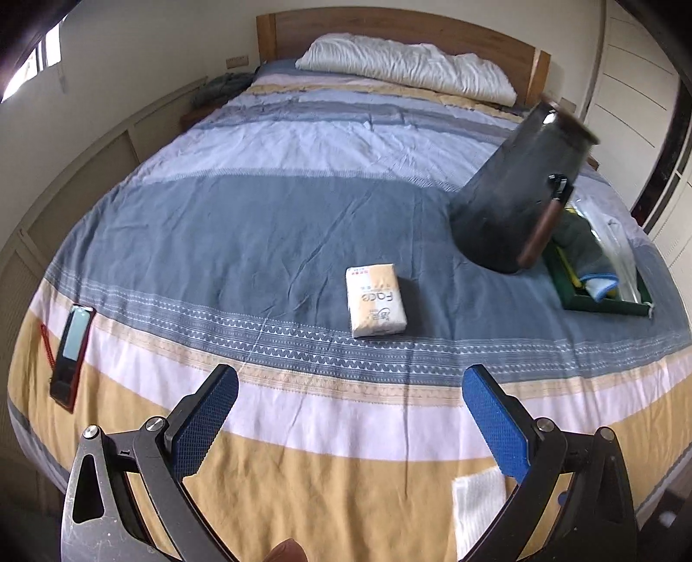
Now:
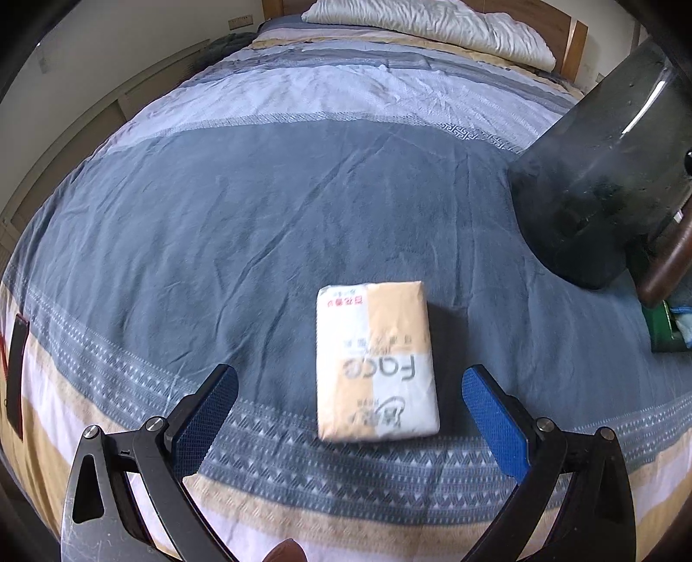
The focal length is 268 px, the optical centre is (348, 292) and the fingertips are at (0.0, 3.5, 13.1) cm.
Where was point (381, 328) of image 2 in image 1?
[376, 281]
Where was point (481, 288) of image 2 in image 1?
[425, 270]
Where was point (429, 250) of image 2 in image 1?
[397, 253]
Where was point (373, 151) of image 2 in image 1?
[365, 199]
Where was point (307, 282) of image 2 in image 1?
[337, 270]
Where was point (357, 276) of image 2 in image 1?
[362, 266]
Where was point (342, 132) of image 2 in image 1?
[344, 186]
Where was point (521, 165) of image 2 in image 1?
[458, 200]
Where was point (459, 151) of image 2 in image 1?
[417, 196]
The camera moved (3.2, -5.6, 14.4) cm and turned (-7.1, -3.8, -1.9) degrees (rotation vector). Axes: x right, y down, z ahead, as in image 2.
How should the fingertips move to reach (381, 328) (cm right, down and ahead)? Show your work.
Match in image 1: (376, 281)
Lens distortion: small
Corrected for the turn = (376, 281) rotated by (7.1, 3.8, 1.9) degrees = (396, 248)
Disparity in y = 248 − 328 = -80 px
Pixels from centre = 248 − 292 = -44 px
Depth = (focal length × move down − pixels from centre × move ahead) / disparity = (268 × (-5.6) − (-44) × 14.4) / (-80) = (-1500.8 − (-633.6)) / (-80) = -867.2 / (-80) = 10.8 cm
Right of the camera = (x − centre x) × depth / focal length = (381 − 348) × 10.8 / 268 = 1.3 cm
Down from the camera = (y − centre y) × depth / focal length = (328 − 292) × 10.8 / 268 = 1.5 cm
From the fingertips = (right, down, depth) − fingertips = (1.3, 1.5, 10.8) − (0.0, 3.5, 13.1) = (1.3, -2.0, -2.3) cm
Between the fingers? no
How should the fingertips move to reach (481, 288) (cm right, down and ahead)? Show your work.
Match in image 1: (425, 270)
Lens distortion: small
Corrected for the turn = (425, 270) rotated by (7.1, 3.8, 1.9) degrees = (448, 238)
Disparity in y = 238 − 288 = -50 px
Pixels from centre = 238 − 292 = -54 px
Depth = (focal length × move down − pixels from centre × move ahead) / disparity = (268 × (-5.6) − (-54) × 14.4) / (-50) = (-1500.8 − (-777.6)) / (-50) = -723.2 / (-50) = 14.5 cm
Right of the camera ≈ 7.9 cm
Down from the camera ≈ -0.3 cm
From the fingertips = (right, down, depth) − fingertips = (7.9, -0.3, 14.5) − (0.0, 3.5, 13.1) = (7.9, -3.8, 1.4) cm
Between the fingers? no
